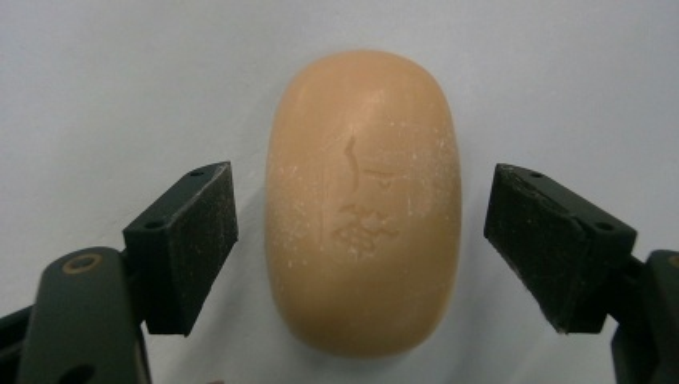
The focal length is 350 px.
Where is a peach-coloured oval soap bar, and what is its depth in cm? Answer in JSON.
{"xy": [364, 164], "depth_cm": 9.6}
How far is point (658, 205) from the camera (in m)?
0.12
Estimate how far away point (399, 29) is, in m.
0.13
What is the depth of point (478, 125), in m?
0.13
